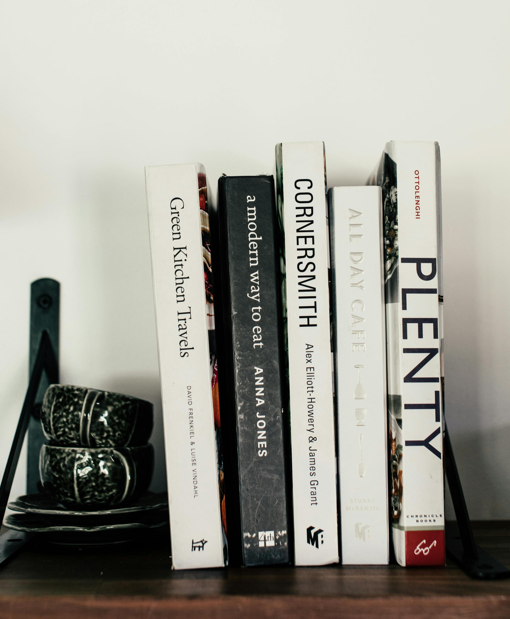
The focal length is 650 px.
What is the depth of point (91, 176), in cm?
56.1
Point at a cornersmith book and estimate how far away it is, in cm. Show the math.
Position in the image: (307, 349)
Endpoints: (301, 145), (316, 563)
Size in pixels = √((316 − 301)² + (563 − 145)²) = 418 px
Real size ≈ 27.1 cm
Distance from the camera = focal length × real size ÷ size in pixels = 650 × 27.1 ÷ 418 = 42.1 cm
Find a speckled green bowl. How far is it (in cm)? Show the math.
Position in the image: (96, 473)
Endpoints: (40, 475), (151, 473)
Size in pixels = √((151 − 40)² + (475 − 473)²) = 111 px
Real size ≈ 7.7 cm
Distance from the camera = focal length × real size ÷ size in pixels = 650 × 7.7 ÷ 111 = 45.1 cm
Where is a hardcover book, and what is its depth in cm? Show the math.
Position in the image: (415, 349)
Endpoints: (409, 142), (418, 563)
Size in pixels = √((418 − 409)² + (563 − 142)²) = 421 px
Real size ≈ 27.1 cm
Distance from the camera = focal length × real size ÷ size in pixels = 650 × 27.1 ÷ 421 = 41.8 cm
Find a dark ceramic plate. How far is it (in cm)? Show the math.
Position in the image: (54, 527)
Endpoints: (5, 524), (168, 525)
Size in pixels = √((168 − 5)² + (525 − 524)²) = 163 px
Real size ≈ 11.1 cm
Distance from the camera = focal length × real size ÷ size in pixels = 650 × 11.1 ÷ 163 = 44.3 cm
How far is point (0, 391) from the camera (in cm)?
55.6
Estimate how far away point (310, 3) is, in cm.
55.7
